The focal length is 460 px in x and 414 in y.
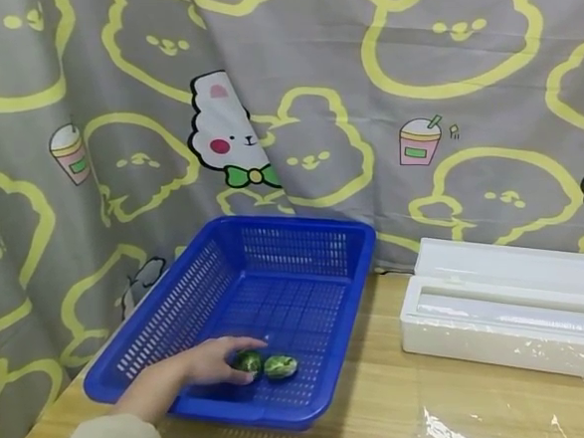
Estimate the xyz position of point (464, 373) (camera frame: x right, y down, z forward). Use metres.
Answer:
(0.215, 0.215, 0.547)

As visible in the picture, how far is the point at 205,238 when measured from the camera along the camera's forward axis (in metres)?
0.722

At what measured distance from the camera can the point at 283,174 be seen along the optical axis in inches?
26.49

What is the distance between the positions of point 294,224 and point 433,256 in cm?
22.2

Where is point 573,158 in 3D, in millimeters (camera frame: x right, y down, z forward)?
(363, -89, 549)

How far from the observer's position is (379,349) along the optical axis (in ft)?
2.003

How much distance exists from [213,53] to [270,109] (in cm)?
9.9

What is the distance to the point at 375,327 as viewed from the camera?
646mm

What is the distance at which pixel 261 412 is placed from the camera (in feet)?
1.483

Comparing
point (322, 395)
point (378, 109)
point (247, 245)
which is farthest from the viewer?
point (247, 245)

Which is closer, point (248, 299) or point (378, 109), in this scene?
point (378, 109)

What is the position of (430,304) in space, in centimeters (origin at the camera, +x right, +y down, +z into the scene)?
(17.9, 12.3, 57.5)

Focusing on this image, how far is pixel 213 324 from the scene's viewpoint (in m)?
0.700

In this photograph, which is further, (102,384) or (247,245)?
(247,245)

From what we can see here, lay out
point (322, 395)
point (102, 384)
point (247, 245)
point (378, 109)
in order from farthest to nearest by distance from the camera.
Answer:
point (247, 245)
point (378, 109)
point (102, 384)
point (322, 395)

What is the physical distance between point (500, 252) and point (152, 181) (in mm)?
544

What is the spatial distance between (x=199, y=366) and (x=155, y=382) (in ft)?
0.175

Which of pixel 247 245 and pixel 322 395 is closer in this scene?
pixel 322 395

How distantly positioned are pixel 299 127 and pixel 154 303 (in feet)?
1.021

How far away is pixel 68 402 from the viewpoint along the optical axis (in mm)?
637

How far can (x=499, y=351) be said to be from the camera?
52.4 centimetres

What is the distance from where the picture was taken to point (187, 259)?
0.680 metres

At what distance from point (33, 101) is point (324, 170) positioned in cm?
34.1
